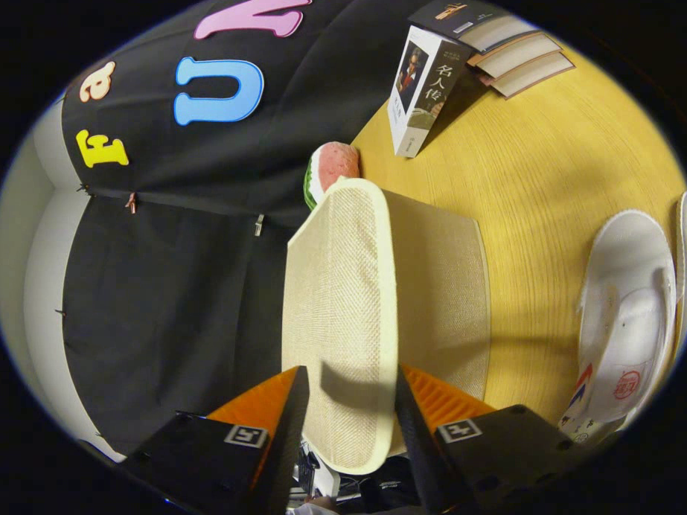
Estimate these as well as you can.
Prompt: What depth does the camera see pixel 377,180 at, in millimetres? Leave out the unit.
Response: 510

Prompt: Tell me the distance between the camera and pixel 526,324. Report lengths in millimetres. Leave out the unit.
Response: 169

Prompt: Which of pixel 484,278 and pixel 531,319 is at the front, depth-wise?
Response: pixel 531,319

Prompt: What's the distance to pixel 482,251 from the camera position, in millimetres? Leave out the unit.
Response: 231

Prompt: i need the depth for pixel 207,237
Report lengths in millimetres. Leave out the unit.
Response: 1067

Prompt: How far back from the lens is pixel 240,252, in millimetres? Leave out the unit.
Response: 1102

Prompt: From pixel 484,278, how far is pixel 526,324, in millimetres? Leave out the unit.
Response: 71

